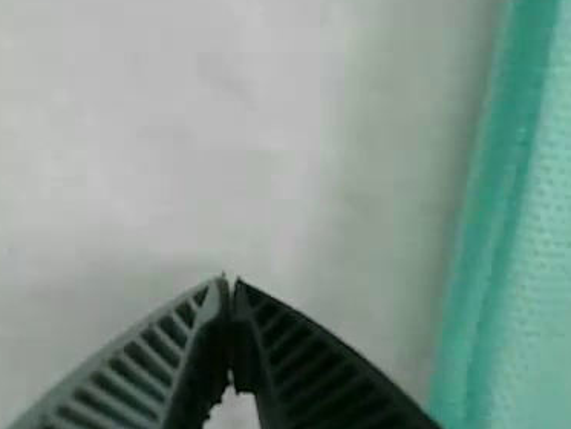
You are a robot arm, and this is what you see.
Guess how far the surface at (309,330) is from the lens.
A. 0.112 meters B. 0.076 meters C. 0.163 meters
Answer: A. 0.112 meters
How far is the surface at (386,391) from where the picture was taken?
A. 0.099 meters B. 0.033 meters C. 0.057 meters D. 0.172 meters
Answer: A. 0.099 meters
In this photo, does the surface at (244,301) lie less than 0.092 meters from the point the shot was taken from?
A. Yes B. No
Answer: B. No
